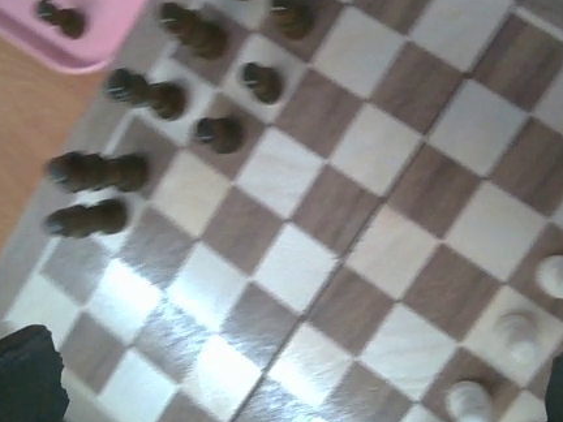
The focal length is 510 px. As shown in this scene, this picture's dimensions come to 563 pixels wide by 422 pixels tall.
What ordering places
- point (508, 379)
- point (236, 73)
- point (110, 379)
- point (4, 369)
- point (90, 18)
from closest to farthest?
point (4, 369) < point (508, 379) < point (236, 73) < point (110, 379) < point (90, 18)

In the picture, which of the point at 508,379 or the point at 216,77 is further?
the point at 216,77

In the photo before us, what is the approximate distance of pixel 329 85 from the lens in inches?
8.49

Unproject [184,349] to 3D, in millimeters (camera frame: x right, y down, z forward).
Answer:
(-44, 63, 237)

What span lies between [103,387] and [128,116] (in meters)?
0.13

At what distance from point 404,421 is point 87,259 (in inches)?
6.35

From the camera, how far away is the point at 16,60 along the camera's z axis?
0.28 metres

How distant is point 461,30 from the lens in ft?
0.66

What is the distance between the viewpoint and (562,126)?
193 millimetres

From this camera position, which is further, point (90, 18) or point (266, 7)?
point (90, 18)

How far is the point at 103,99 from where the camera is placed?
244 mm

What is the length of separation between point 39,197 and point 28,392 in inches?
7.51

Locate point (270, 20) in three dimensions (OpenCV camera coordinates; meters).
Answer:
(-0.005, -0.084, 0.221)

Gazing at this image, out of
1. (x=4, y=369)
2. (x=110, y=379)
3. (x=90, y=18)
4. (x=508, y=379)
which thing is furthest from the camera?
(x=90, y=18)

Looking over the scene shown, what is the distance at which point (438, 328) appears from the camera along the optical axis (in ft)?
0.69

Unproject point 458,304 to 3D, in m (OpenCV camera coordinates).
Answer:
(0.072, 0.038, 0.207)

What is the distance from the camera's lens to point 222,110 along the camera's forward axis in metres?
0.23

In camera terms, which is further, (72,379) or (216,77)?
(72,379)

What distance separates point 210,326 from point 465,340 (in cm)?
11.0

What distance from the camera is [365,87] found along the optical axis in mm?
212

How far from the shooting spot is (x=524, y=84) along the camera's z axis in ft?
0.64

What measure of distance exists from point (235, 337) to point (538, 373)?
126mm

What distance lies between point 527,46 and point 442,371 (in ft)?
0.45
